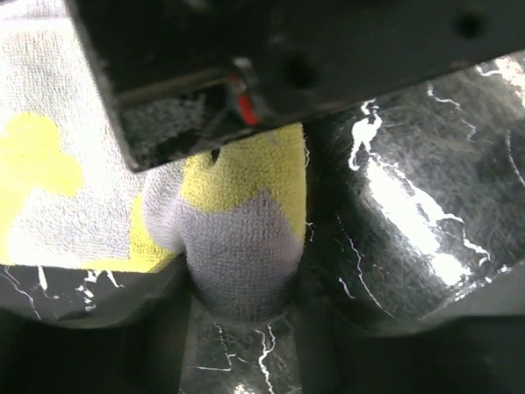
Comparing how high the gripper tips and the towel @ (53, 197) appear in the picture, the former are lower.
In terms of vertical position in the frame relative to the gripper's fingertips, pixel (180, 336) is further down.
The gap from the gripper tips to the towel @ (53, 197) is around 9.5 cm.
